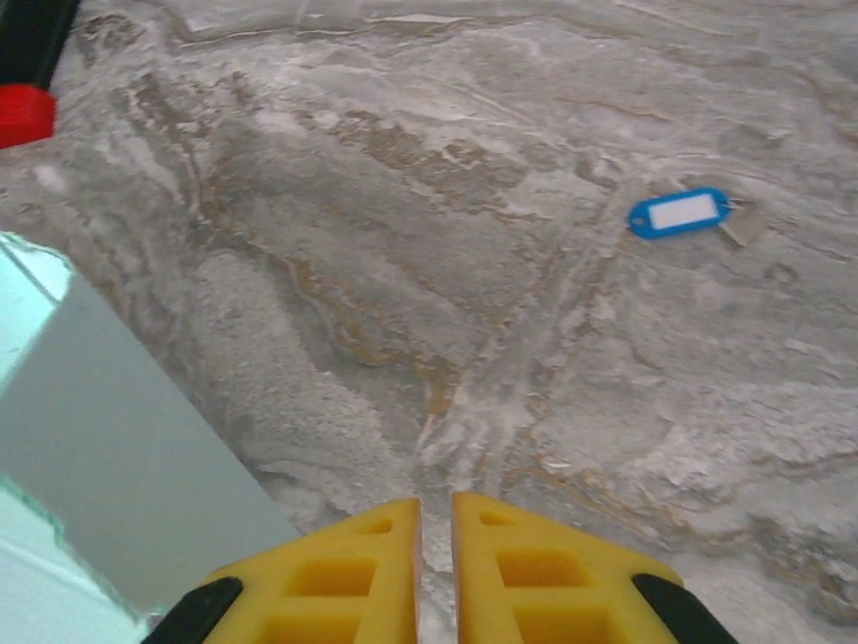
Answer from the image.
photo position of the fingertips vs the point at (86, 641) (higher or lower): higher
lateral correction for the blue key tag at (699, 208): right
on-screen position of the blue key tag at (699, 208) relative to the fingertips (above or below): above
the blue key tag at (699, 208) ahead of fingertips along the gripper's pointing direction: 19.4 centimetres
